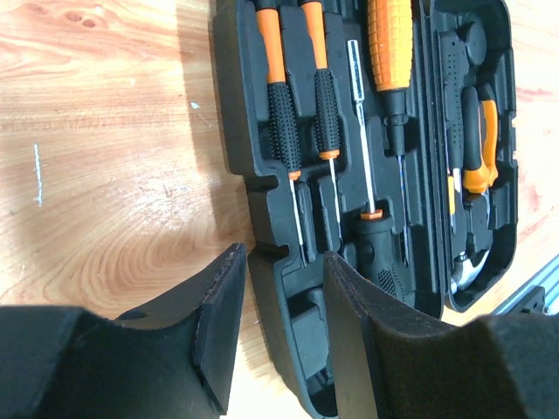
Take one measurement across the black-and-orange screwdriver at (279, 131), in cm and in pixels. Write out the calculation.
Actual size: about 1.3 cm
Opposite edges: (270, 133), (296, 129)
Size in pixels = sqrt((296 - 270)^2 + (133 - 129)^2) = 26 px
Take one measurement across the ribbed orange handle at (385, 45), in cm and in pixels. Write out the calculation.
Actual size: about 2.5 cm
Opposite edges: (370, 45), (411, 45)
Size in pixels = 411 - 370 = 41 px
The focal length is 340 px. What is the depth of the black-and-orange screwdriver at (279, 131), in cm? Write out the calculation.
Distance = focal length * actual size / size in pixels = 340 * 1.3 / 26 = 17.0 cm
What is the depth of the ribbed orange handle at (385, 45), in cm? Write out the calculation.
Distance = focal length * actual size / size in pixels = 340 * 2.5 / 41 = 20.7 cm
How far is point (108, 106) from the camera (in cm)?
13.9
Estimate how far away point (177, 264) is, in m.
0.16
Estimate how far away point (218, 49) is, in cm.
15.4
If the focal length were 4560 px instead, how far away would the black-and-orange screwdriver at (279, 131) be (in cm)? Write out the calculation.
Distance = focal length * actual size / size in pixels = 4560 * 1.3 / 26 = 228.0 cm
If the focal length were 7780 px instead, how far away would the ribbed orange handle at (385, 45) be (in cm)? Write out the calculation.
Distance = focal length * actual size / size in pixels = 7780 * 2.5 / 41 = 474.4 cm
